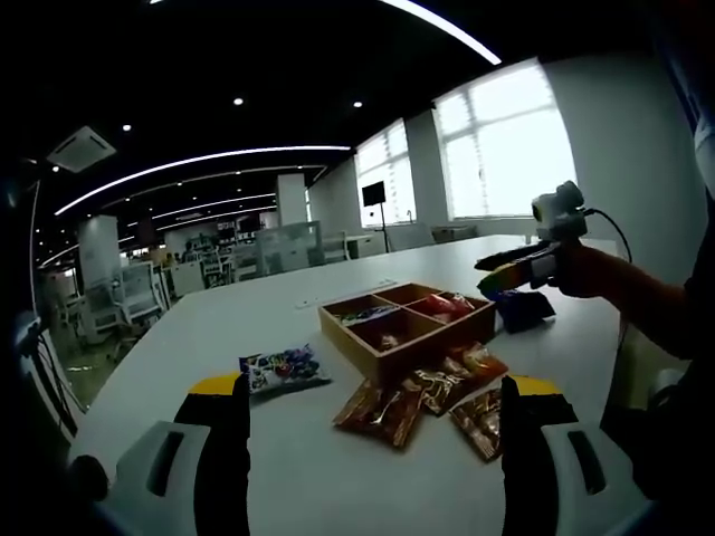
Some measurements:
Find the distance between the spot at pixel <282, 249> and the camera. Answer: Around 1.38 meters.
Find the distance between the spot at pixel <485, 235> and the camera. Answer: Around 2.53 meters.
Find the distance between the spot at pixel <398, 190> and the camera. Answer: Around 3.74 meters.
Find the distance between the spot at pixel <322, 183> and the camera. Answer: Around 5.91 meters.
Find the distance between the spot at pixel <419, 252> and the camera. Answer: Around 1.21 meters.
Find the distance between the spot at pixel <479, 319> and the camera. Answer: Around 0.29 meters.
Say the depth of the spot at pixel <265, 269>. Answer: Around 1.32 meters.
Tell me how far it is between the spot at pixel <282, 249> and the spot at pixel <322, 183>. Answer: Around 5.09 meters.
